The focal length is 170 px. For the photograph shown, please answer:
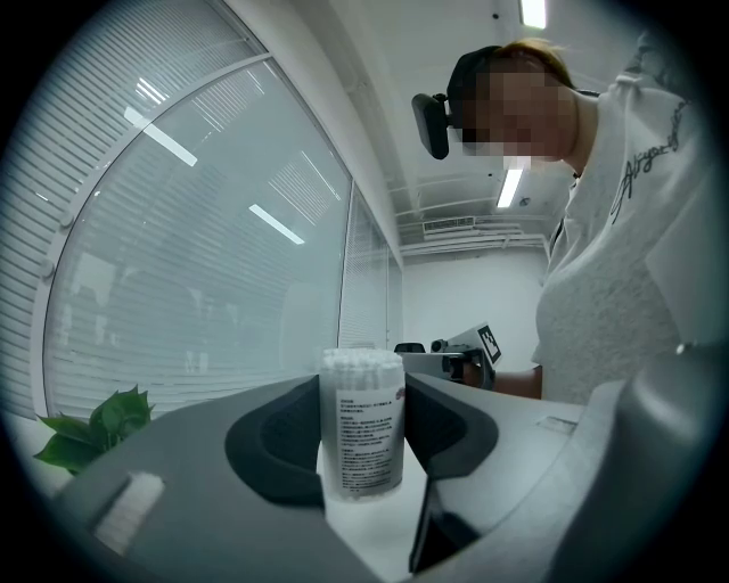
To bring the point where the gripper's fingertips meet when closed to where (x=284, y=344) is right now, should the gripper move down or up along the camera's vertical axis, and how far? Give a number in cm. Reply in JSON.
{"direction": "down", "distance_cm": 14.7}

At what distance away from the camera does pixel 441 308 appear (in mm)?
2736

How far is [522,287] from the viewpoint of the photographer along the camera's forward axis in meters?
2.332

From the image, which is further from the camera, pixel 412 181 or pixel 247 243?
pixel 412 181

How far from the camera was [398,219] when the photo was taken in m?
2.952

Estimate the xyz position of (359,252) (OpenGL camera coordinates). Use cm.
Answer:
(-2.6, 28.6, -127.6)

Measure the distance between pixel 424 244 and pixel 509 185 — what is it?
1557 mm

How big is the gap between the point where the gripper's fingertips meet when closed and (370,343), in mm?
1299

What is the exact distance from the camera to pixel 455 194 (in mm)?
2318

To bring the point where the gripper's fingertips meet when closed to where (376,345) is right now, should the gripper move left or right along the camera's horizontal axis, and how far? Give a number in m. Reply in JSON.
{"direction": "right", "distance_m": 0.112}

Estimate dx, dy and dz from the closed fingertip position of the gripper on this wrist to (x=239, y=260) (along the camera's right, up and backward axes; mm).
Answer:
(-376, 143, -338)

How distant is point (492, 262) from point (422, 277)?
1.338 meters

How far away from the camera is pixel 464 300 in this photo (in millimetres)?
2652

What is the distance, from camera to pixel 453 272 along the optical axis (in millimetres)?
2847

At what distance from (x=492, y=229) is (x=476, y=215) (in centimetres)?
39.0

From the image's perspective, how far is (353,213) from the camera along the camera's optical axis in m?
1.221

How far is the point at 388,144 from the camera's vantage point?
70.46 inches

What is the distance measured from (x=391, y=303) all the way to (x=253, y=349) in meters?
1.763

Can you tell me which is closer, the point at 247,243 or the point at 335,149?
the point at 247,243

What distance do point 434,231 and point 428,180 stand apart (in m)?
0.790

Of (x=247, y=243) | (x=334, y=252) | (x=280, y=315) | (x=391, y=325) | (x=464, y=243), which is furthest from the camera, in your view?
(x=464, y=243)

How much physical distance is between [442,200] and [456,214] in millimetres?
453

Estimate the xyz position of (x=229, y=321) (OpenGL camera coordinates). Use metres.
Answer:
(-0.372, -0.088, -0.408)

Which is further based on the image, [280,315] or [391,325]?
[391,325]

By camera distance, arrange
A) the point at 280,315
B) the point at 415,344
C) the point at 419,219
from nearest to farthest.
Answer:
the point at 280,315
the point at 415,344
the point at 419,219

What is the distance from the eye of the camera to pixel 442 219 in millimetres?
2465

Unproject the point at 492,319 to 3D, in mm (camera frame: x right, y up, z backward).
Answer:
(2112, -478, -2400)
